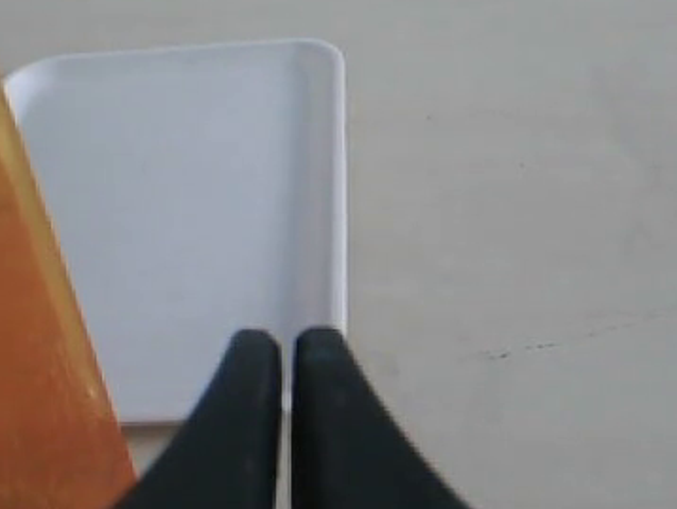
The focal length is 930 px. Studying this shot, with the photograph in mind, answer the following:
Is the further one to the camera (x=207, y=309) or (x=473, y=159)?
(x=473, y=159)

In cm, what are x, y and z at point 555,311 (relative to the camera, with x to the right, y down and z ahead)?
(8.1, 2.1, 36.0)

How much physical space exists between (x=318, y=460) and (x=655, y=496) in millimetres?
242

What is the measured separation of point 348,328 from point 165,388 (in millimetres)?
72

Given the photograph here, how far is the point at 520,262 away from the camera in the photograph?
1.251 ft

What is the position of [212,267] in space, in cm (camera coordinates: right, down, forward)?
(-5.3, 0.6, 39.6)

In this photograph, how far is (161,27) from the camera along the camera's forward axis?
560mm

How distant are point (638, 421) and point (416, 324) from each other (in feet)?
0.28

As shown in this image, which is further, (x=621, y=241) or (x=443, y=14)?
(x=443, y=14)

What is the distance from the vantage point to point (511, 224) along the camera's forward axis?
0.40 meters

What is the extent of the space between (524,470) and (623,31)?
0.28 metres

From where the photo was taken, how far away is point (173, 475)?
0.08 m

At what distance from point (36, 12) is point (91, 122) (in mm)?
154

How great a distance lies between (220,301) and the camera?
38.1cm

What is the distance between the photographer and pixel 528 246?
387mm

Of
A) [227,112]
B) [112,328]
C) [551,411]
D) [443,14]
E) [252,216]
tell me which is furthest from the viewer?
[443,14]

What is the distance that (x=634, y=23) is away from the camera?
509 millimetres

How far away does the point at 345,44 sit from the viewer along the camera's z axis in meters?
0.52

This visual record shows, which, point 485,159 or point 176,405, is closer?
point 176,405

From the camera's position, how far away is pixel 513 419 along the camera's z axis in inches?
12.87

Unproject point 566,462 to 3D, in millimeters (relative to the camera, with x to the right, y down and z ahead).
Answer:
(73, 66, 313)

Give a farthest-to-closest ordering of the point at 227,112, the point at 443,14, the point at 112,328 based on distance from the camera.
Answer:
the point at 443,14, the point at 227,112, the point at 112,328

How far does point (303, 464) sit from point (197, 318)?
11.25 inches
